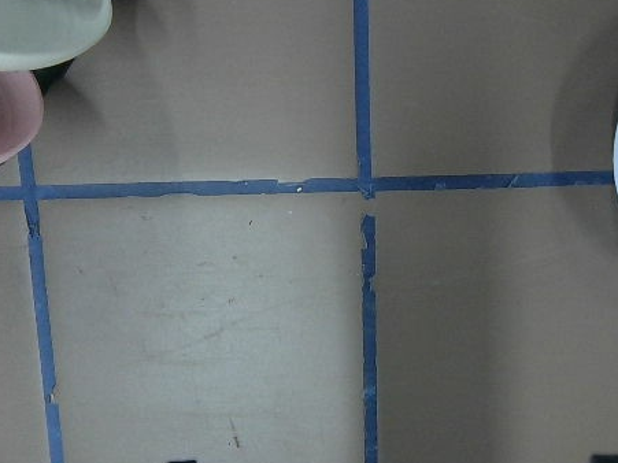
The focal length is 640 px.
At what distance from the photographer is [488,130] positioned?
44.5 cm

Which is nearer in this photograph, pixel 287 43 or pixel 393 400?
pixel 287 43

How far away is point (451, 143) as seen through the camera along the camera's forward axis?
0.448 m

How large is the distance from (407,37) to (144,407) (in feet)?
1.095

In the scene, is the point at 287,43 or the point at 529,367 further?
the point at 529,367

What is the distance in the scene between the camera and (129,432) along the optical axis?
49.1 centimetres

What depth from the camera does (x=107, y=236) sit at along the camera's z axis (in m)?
0.468

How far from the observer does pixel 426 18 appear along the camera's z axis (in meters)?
0.435

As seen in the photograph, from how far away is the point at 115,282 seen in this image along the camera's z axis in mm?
473

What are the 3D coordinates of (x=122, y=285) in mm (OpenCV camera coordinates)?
(-137, 40, 473)

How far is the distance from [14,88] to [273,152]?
0.168 m

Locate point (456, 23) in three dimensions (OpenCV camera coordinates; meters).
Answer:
(0.102, -0.143, 0.435)

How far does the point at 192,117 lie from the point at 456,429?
0.305 metres

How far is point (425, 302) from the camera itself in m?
0.466

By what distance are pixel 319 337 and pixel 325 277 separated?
0.046m

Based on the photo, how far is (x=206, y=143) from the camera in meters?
0.455

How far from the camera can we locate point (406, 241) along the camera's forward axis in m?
0.460

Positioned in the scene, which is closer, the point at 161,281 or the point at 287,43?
the point at 287,43

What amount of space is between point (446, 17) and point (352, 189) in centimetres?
13.4

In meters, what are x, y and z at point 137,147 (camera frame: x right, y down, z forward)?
(-0.121, -0.059, 0.457)

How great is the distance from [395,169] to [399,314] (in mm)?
108
